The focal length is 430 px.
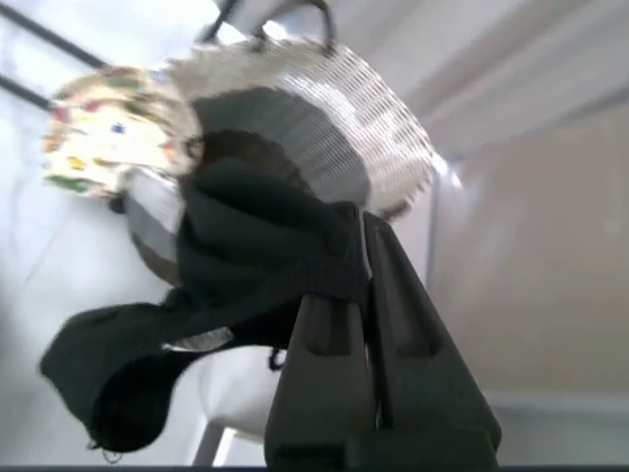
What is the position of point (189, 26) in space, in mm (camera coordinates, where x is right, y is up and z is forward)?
(-317, 529, 1061)

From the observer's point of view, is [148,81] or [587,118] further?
[587,118]

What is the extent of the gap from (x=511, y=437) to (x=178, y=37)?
1293 millimetres

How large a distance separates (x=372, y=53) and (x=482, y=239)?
62.7cm

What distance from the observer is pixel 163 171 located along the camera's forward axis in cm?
47.3

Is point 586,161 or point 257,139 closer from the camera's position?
point 257,139

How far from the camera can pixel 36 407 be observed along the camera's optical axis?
71.3cm

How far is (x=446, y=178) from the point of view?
1.478 meters

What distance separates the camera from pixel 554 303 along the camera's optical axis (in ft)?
3.365

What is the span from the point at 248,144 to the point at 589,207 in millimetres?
873

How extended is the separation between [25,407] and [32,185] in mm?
396

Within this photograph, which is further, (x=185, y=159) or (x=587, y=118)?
(x=587, y=118)

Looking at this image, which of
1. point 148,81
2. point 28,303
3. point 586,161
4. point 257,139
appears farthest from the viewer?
point 586,161

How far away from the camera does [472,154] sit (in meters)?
1.440

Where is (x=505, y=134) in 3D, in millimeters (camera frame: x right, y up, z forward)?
(623, 332, 1365)

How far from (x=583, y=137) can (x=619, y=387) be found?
68.0cm

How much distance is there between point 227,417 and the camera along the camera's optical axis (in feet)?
2.910

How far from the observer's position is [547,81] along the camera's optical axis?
1.166 metres

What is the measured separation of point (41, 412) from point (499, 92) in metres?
1.349

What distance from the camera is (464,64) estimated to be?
45.69 inches

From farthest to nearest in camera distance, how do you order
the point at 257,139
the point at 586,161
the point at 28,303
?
the point at 586,161
the point at 257,139
the point at 28,303

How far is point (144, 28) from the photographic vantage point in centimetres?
99.0

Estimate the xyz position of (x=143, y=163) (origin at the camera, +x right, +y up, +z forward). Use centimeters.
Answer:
(-18.6, 7.9, 45.9)
